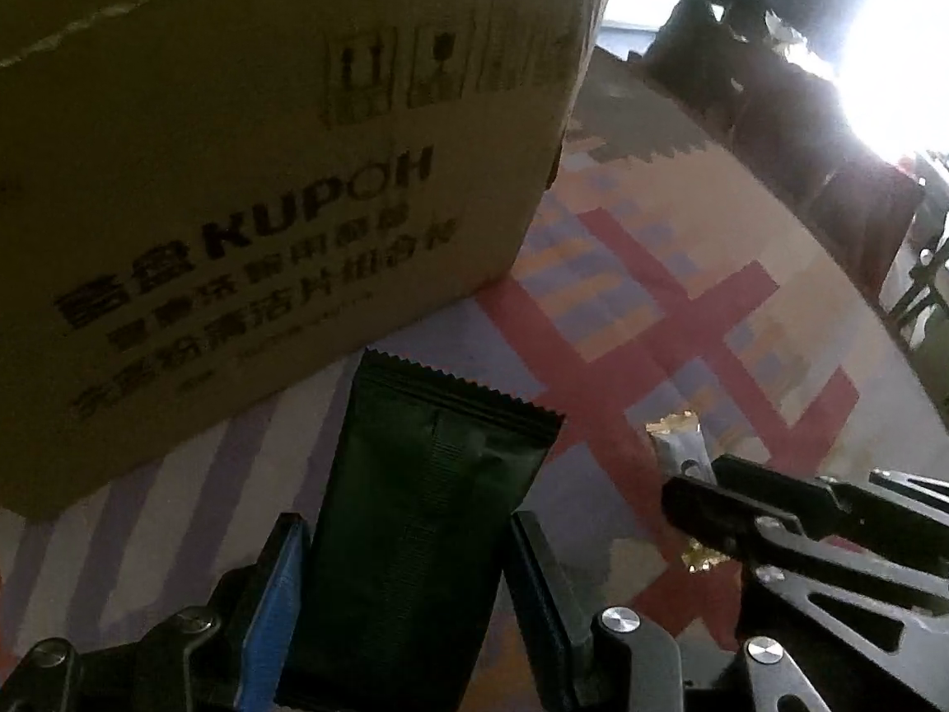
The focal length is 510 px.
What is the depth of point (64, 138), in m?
0.064
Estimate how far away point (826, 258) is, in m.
0.274
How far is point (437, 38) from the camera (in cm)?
9.2
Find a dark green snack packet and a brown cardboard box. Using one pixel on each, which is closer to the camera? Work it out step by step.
Dark green snack packet: at (436, 460), depth ~ 12.1 cm
Brown cardboard box: at (203, 151), depth ~ 8.6 cm
Comparison: 8.6 < 12.1
Answer: brown cardboard box
